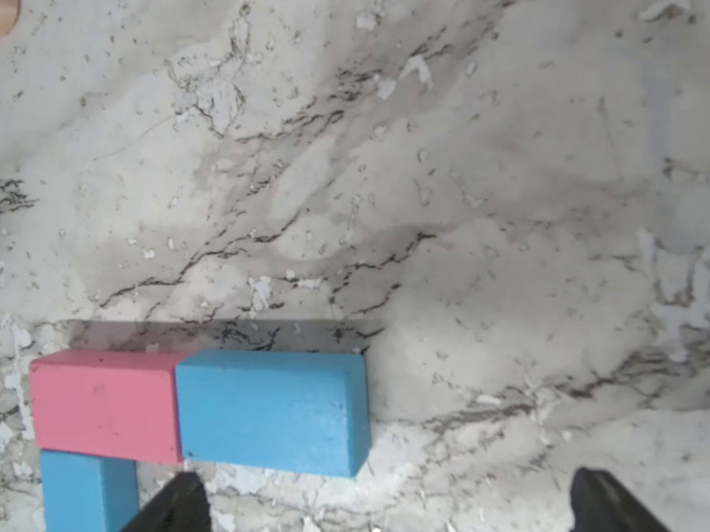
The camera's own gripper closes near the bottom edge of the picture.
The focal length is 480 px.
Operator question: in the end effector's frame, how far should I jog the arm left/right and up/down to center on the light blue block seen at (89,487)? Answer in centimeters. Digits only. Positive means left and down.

(+9.8, +5.5)

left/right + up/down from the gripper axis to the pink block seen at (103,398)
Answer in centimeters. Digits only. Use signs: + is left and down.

(+9.0, +2.6)

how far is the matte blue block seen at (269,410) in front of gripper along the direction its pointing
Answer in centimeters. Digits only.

3.7

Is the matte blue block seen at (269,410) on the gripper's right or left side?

left

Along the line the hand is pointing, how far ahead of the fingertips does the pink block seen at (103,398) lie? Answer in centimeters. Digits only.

5.2

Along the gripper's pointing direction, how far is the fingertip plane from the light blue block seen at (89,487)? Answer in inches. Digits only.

1.7

